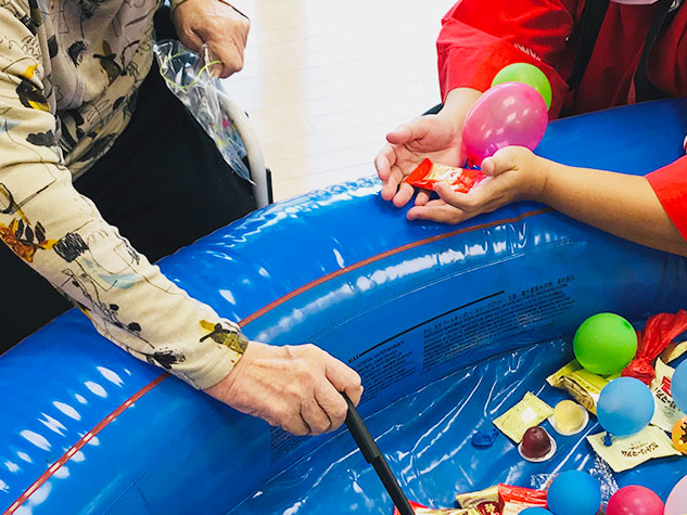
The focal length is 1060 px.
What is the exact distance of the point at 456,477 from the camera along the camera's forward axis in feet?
5.26

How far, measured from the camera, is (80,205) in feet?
4.02

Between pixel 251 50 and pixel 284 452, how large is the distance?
1917 millimetres

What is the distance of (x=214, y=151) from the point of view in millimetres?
1819

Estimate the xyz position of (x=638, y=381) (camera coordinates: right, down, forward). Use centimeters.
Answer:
(44, 18, 158)

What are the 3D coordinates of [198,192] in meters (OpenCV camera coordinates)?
(-0.24, -0.11, 1.79)

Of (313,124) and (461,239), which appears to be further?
(313,124)

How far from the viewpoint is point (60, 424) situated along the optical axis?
131 centimetres

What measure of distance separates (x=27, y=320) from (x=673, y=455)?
0.98m

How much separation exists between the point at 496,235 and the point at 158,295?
60cm

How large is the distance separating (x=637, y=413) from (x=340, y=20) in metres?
2.14

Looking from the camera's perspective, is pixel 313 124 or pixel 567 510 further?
pixel 313 124

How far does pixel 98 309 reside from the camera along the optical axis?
4.27ft

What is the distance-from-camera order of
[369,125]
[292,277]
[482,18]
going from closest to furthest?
1. [292,277]
2. [482,18]
3. [369,125]

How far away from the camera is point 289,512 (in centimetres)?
155

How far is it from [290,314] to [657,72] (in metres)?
0.77

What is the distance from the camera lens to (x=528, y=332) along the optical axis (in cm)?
175

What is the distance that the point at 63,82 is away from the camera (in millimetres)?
1471

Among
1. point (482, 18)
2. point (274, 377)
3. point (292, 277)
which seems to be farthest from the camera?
point (482, 18)

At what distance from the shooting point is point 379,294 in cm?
159

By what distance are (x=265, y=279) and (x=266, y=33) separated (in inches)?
76.2

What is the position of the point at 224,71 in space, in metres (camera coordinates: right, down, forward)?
(-0.19, -0.30, 1.70)

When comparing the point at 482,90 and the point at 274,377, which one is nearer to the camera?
the point at 274,377
